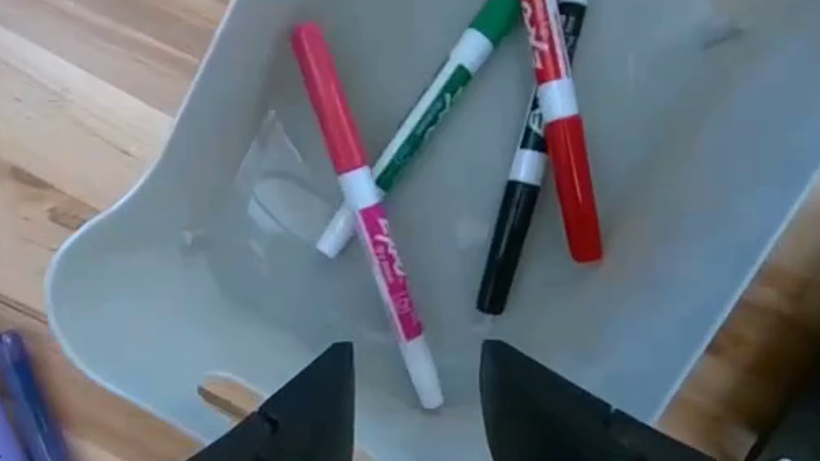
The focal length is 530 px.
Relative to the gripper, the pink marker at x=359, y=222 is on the left.
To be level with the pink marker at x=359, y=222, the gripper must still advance 7.6 cm.
